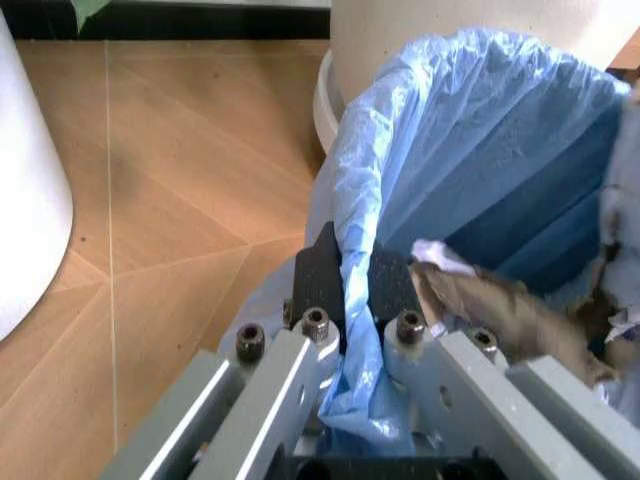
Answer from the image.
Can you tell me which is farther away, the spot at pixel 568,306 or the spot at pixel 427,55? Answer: The spot at pixel 568,306
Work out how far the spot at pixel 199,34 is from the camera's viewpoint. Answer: 28.8 inches
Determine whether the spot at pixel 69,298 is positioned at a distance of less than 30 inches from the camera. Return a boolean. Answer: True
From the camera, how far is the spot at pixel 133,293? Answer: 17.8 inches
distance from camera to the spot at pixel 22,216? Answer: 14.1 inches
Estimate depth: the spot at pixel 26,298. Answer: 15.5 inches
